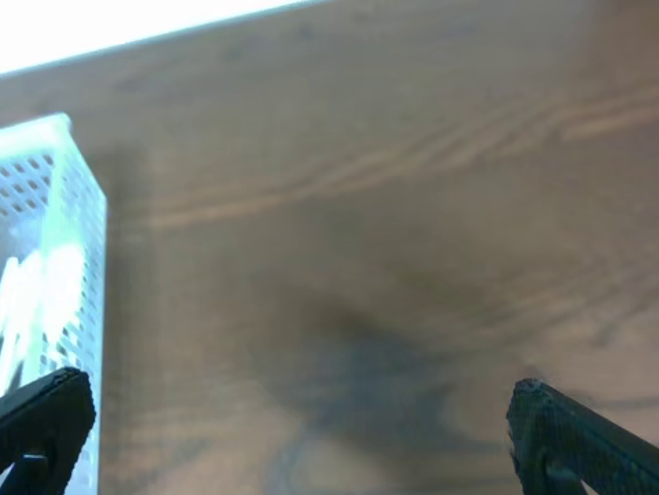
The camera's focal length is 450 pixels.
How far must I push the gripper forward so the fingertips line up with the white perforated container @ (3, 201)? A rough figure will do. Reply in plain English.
12 inches from the fingertips.

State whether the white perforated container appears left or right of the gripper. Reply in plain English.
The white perforated container? left.

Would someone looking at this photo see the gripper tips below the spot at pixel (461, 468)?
No.

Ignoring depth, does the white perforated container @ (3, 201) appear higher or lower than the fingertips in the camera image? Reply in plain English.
The white perforated container @ (3, 201) is higher in the camera image.

